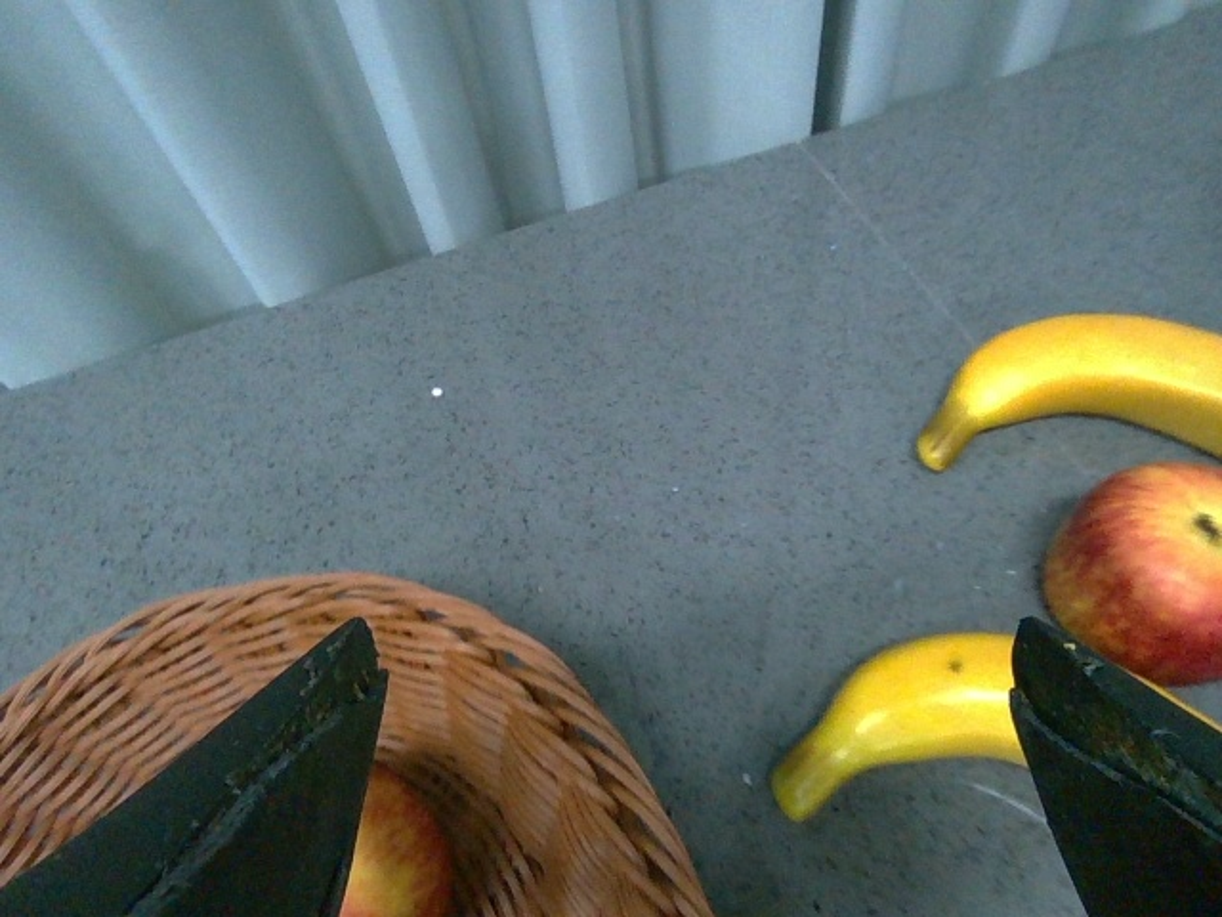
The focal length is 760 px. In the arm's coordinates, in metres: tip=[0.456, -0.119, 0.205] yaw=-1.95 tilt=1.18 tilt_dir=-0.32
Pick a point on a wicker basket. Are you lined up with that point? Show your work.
Wicker basket: at (545, 803)
Where the gripper would land if lowered vertically: (697, 875)
Gap right in the image ~ -0.042 m
Gap up in the image ~ 0.011 m
Image right, in the arm's axes = (cos(yaw), sin(yaw)) = (cos(-1.95), sin(-1.95)) = (-0.370, -0.929)
Image up, in the arm's axes = (-sin(yaw), cos(yaw)) = (0.929, -0.370)
Move = gap right * image right + gap up * image up = -0.042 * (-0.370, -0.929) + 0.011 * (0.929, -0.370) = (0.026, 0.035) m
Target = tip + move = (0.456, -0.119) + (0.026, 0.035) = (0.482, -0.084) m
Length of the move = sqrt(0.026**2 + 0.035**2) = 0.044 m
Lined up (within 0.02 m)? 0.044 >= 0.02, so no
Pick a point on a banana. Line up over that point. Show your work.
Banana: at (1142, 371)
Where the gripper would land if lowered vertically: (697, 875)
Gap right in the image ~ 0.183 m
Gap up in the image ~ 0.165 m
Image right, in the arm's axes = (cos(yaw), sin(yaw)) = (cos(-1.95), sin(-1.95)) = (-0.370, -0.929)
Image up, in the arm's axes = (-sin(yaw), cos(yaw)) = (0.929, -0.370)
Move = gap right * image right + gap up * image up = 0.183 * (-0.370, -0.929) + 0.165 * (0.929, -0.370) = (0.086, -0.231) m
Target = tip + move = (0.456, -0.119) + (0.086, -0.231) = (0.542, -0.350) m
Length of the move = sqrt(0.086**2 + (-0.231)**2) = 0.246 m
Lined up before the move (within 0.02 m)? 0.246 >= 0.02, so no
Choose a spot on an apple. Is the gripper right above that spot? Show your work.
Apple: at (1135, 554)
Where the gripper would land if lowered vertically: (697, 875)
Gap right in the image ~ 0.135 m
Gap up in the image ~ 0.074 m
Image right, in the arm's axes = (cos(yaw), sin(yaw)) = (cos(-1.95), sin(-1.95)) = (-0.370, -0.929)
Image up, in the arm's axes = (-sin(yaw), cos(yaw)) = (0.929, -0.370)
Move = gap right * image right + gap up * image up = 0.135 * (-0.370, -0.929) + 0.074 * (0.929, -0.370) = (0.019, -0.153) m
Target = tip + move = (0.456, -0.119) + (0.019, -0.153) = (0.475, -0.272) m
Length of the move = sqrt(0.019**2 + (-0.153)**2) = 0.154 m
Lined up (within 0.02 m)? 0.154 >= 0.02, so no
